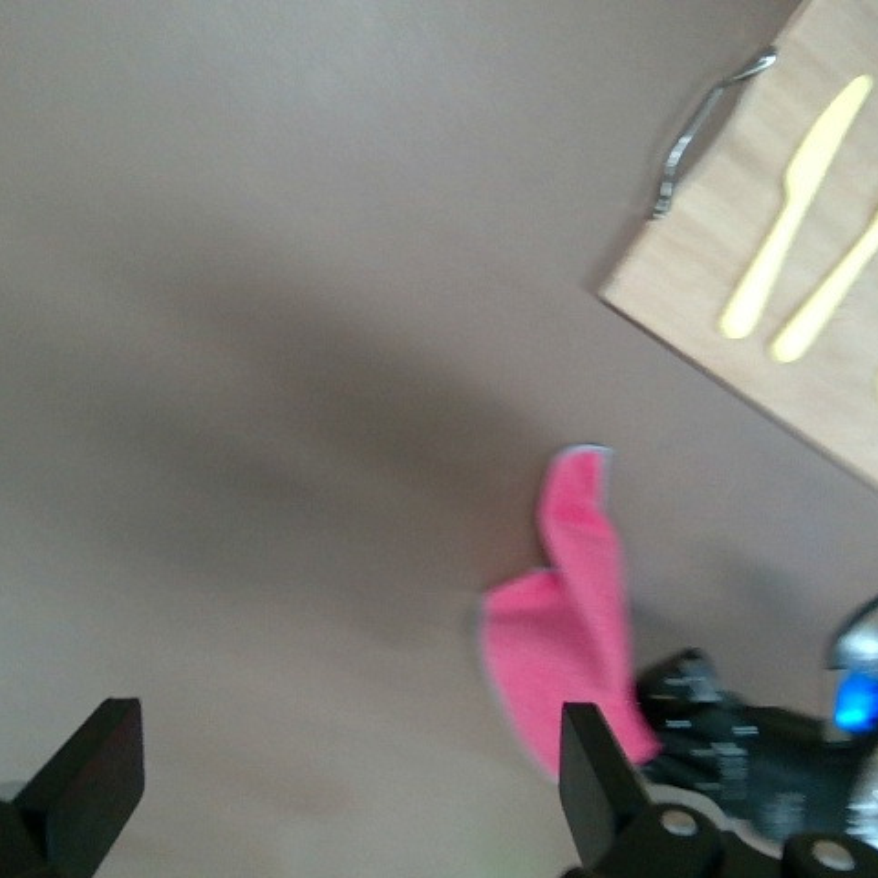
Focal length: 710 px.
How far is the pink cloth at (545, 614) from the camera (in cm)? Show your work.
True span ~ 11.6 cm
Endpoints: (481, 625), (624, 602)
Span in pixels = sqrt((624 - 481)**2 + (625 - 602)**2) = 145 px
Depth = focal length * true span / span in pixels = 710 * 11.6 / 145 = 56.8 cm
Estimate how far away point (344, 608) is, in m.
0.576
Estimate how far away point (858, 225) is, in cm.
48.9
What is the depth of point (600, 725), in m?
0.137
